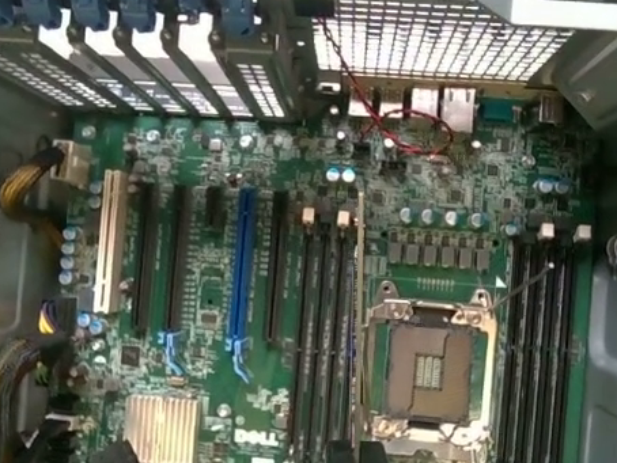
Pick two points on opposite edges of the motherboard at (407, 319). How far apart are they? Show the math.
Actual span ≈ 31.0 cm
Edges: (77, 340), (587, 308)
Span in pixels = √((587 − 77)² + (340 − 308)²) = 511 px
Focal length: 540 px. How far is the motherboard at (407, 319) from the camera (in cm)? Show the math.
Distance = focal length × actual span / span in pixels = 540 × 31.0 / 511 = 32.8 cm
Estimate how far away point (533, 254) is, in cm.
31.3
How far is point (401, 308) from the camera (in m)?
0.317
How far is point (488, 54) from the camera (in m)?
0.251
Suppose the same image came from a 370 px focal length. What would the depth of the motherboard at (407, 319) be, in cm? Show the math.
Distance = focal length × actual span / span in pixels = 370 × 31.0 / 511 = 22.4 cm
